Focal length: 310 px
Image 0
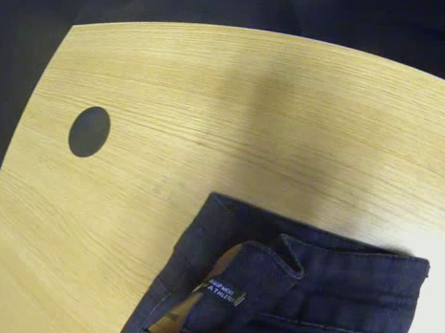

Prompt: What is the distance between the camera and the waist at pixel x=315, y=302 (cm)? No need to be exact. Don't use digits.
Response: seventeen centimetres

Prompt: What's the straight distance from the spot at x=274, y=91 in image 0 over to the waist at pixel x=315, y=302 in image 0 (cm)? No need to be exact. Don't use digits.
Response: seventeen centimetres

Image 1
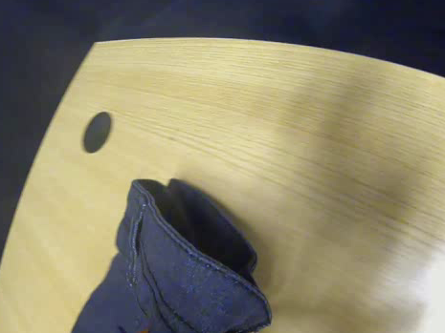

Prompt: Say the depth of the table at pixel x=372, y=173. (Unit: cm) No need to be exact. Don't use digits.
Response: eighteen centimetres

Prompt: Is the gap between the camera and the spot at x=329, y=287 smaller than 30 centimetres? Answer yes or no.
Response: yes

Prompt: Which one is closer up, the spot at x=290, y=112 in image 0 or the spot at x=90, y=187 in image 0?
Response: the spot at x=290, y=112 in image 0

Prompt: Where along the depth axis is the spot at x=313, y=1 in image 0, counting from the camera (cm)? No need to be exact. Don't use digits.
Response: fifty-four centimetres

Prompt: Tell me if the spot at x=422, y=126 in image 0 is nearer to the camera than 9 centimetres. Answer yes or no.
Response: no

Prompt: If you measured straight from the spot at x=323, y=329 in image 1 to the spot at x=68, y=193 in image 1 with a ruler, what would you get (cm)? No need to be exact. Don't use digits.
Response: thirty-one centimetres

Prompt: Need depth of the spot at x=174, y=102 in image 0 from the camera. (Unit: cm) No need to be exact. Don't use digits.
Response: twenty-six centimetres

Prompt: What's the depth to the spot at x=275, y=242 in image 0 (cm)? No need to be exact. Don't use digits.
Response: nineteen centimetres

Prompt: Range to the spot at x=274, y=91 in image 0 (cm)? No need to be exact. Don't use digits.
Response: twenty-three centimetres

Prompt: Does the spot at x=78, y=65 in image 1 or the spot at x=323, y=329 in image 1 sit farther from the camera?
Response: the spot at x=78, y=65 in image 1

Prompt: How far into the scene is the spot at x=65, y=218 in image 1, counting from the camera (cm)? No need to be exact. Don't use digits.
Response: thirty-two centimetres

